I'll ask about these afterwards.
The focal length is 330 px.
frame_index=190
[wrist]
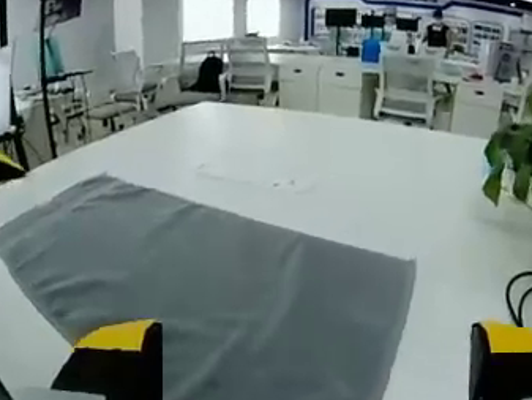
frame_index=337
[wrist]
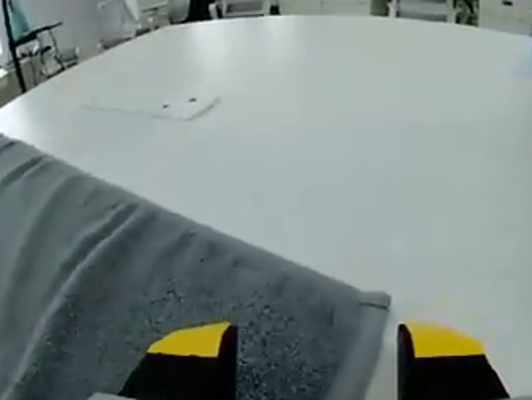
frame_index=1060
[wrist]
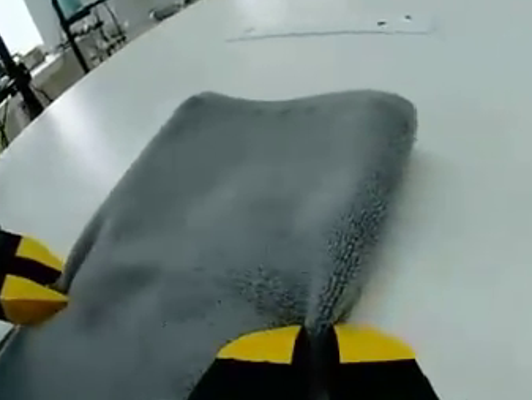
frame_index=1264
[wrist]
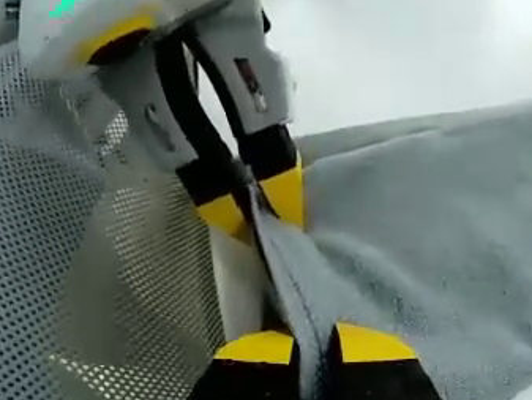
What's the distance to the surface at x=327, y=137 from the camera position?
24.2cm.
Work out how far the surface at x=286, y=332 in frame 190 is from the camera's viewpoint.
35.0cm.
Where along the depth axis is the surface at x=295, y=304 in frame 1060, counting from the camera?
12.3cm.
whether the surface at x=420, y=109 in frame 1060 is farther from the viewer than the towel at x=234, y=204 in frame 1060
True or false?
True.
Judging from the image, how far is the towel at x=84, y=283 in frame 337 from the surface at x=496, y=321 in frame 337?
21.9cm.
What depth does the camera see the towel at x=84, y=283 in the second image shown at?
17.3cm.
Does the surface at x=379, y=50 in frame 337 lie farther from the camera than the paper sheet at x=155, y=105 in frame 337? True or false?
True.
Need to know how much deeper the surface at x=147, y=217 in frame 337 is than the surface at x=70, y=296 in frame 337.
5.0cm.
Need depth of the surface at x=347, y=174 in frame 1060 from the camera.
14.7cm.
